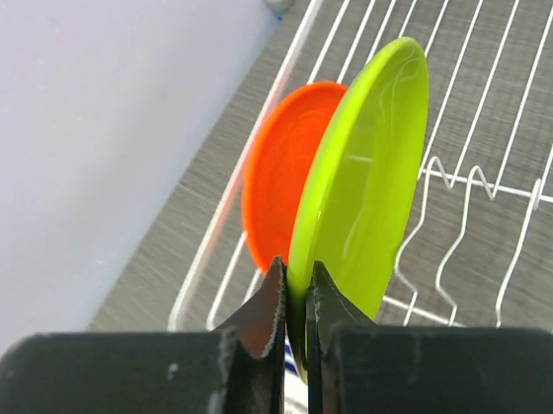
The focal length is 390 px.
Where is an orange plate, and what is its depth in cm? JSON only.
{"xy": [285, 144], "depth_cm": 25.8}
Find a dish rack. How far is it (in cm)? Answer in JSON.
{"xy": [513, 241], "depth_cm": 29.6}
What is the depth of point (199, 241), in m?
0.394
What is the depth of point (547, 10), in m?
0.337
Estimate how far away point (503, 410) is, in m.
0.031
